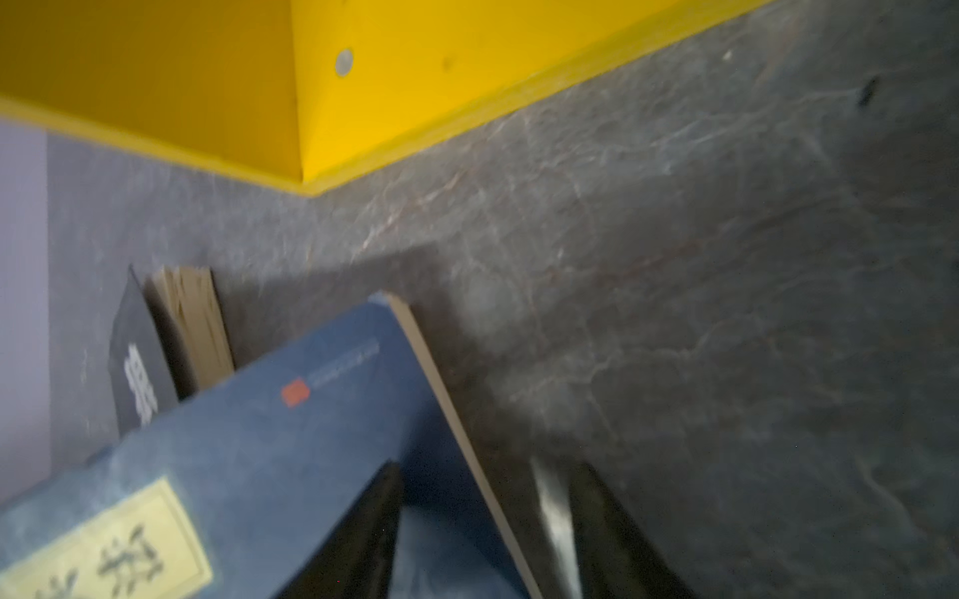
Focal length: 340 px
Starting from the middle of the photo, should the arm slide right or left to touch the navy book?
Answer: Left.
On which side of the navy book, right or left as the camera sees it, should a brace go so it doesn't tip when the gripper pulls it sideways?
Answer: Right.
